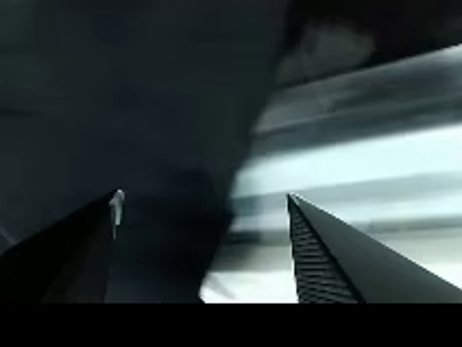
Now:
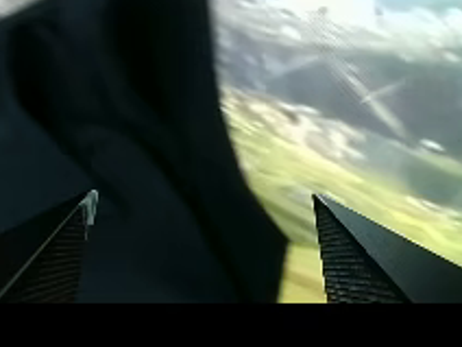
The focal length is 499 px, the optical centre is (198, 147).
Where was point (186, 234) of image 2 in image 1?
out of view
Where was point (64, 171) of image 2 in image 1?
out of view
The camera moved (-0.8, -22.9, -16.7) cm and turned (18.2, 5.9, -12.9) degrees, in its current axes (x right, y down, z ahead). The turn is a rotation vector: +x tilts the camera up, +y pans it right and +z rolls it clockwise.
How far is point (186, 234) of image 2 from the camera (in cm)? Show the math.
Match in image 1: out of view, so can't triangulate
Estimated depth ≈ 28.6 cm
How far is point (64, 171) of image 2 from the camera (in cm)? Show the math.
Match in image 1: out of view, so can't triangulate
Estimated depth ≈ 31.4 cm
